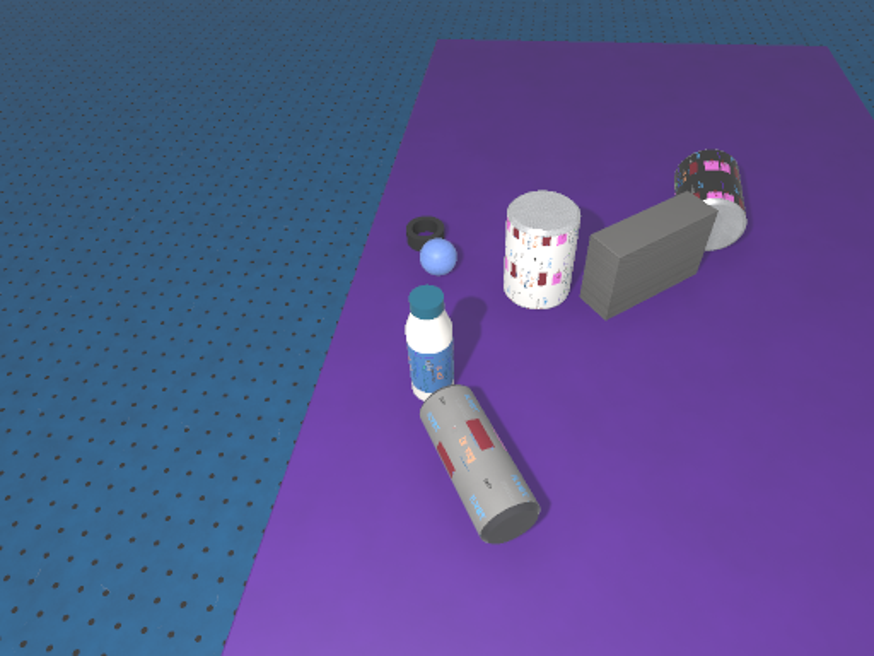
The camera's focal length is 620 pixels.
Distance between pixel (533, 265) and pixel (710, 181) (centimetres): 25 centimetres
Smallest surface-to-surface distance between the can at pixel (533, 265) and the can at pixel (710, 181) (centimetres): 14 centimetres
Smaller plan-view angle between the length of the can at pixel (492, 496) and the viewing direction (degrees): 21 degrees
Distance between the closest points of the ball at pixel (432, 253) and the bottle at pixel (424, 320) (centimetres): 13 centimetres
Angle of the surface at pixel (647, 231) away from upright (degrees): 89 degrees
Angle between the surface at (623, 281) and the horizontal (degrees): 90 degrees
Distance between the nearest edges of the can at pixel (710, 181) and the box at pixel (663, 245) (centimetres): 1 centimetre
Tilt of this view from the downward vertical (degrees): 43 degrees
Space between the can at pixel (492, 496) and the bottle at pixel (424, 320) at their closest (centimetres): 2 centimetres
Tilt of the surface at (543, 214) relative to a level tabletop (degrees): 0 degrees
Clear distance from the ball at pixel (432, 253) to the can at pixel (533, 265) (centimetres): 6 centimetres
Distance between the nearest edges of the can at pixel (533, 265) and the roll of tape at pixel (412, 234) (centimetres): 10 centimetres
